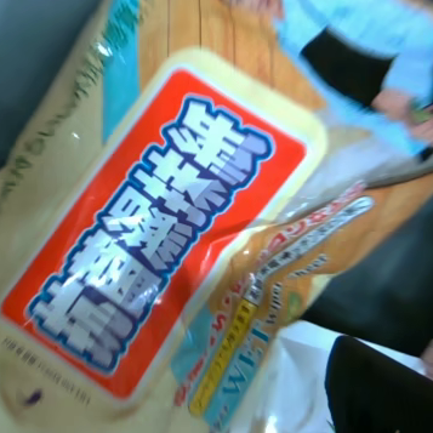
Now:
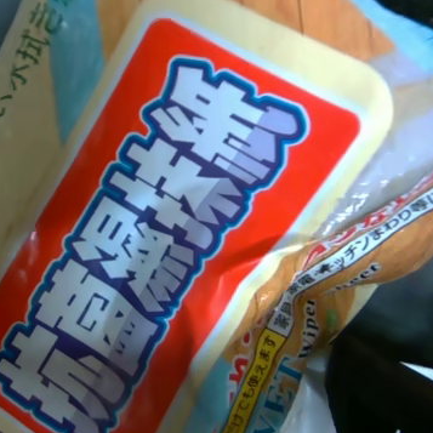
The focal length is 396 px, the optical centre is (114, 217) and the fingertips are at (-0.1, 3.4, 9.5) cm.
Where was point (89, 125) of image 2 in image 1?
[123, 134]
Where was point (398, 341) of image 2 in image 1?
[354, 328]
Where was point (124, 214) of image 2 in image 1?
[142, 199]
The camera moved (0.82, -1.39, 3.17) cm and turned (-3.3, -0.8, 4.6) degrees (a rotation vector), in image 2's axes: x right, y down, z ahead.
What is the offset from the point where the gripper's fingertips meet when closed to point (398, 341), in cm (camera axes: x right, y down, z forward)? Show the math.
Same point in image 1: (354, 328)
Lens distortion: small
Without the rotation = (354, 328) rotated by (3.3, 0.8, -4.6) degrees = (366, 285)
Disparity in y = 285 - 341 = -56 px
Pixels from centre = 285 - 217 = 68 px
Depth = (focal length * move down - pixels from centre * move ahead) / disparity = (396 * (-1.39) - 68 * 3.17) / (-56) = (-550.44 - 215.56) / (-56) = -766 / (-56) = 13.7 cm
Right of the camera: about 10.0 cm
Down from the camera: about 4.3 cm
From the fingertips = (right, down, depth) - fingertips = (10.0, 4.3, 13.7) - (-0.1, 3.4, 9.5) = (10.1, 0.9, 4.2) cm
Would the fingertips close on that exact spot? no
